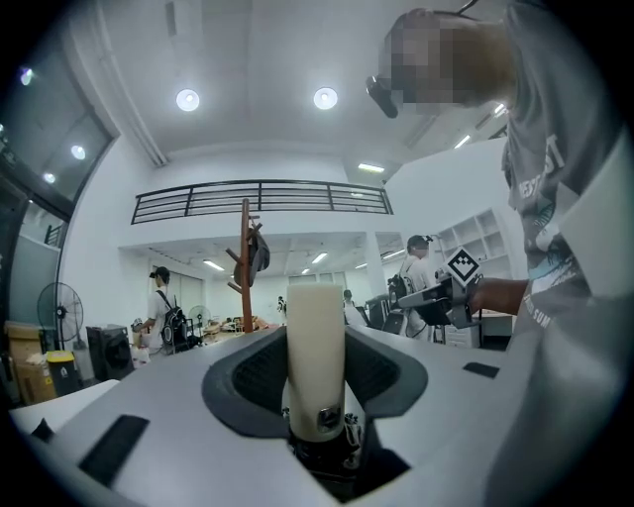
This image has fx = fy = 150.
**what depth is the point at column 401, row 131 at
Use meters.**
approximately 3.73 meters

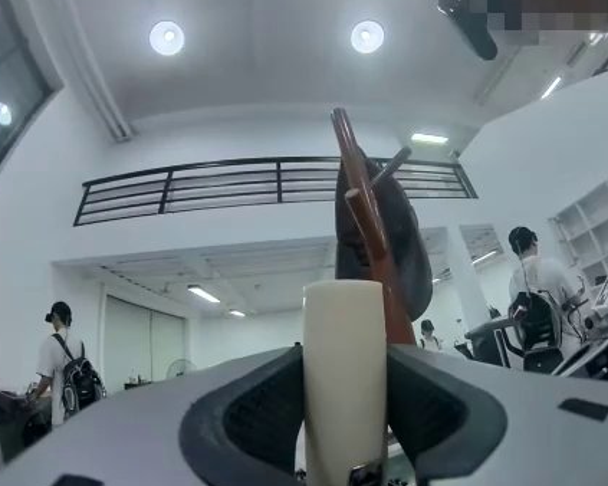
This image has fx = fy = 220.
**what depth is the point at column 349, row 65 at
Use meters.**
approximately 3.25 meters

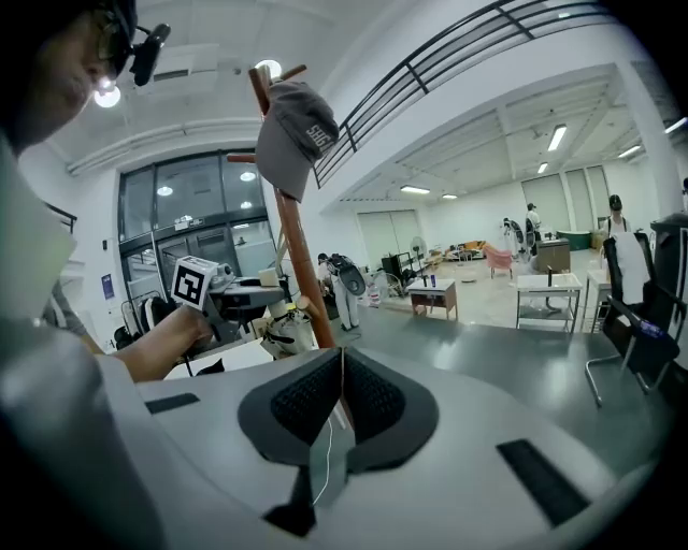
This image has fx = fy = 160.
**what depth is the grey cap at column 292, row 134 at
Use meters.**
approximately 0.20 meters

